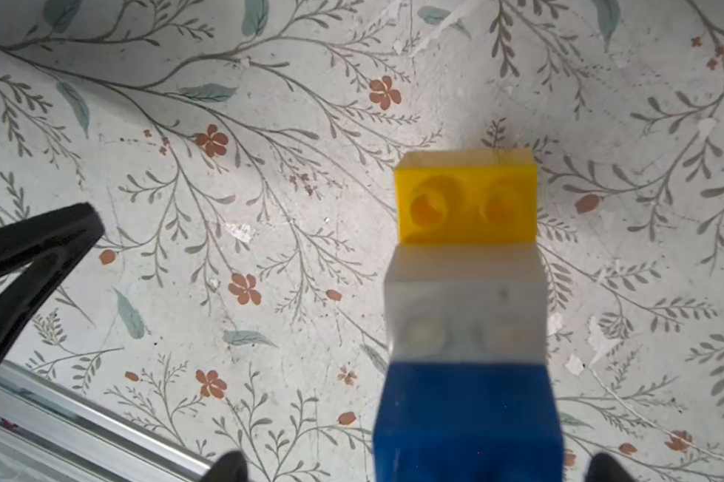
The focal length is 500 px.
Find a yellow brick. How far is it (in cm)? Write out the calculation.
Location: (464, 191)
Edge pixels: (397, 198), (536, 195)
Apparent size = √((536 − 397)² + (198 − 195)²) = 139 px
Actual size ≈ 3.1 cm
Depth = focal length × actual size ÷ apparent size = 500 × 3.1 ÷ 139 = 11.2 cm
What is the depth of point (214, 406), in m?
0.287
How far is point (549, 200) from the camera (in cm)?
22.6
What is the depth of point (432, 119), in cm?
22.3
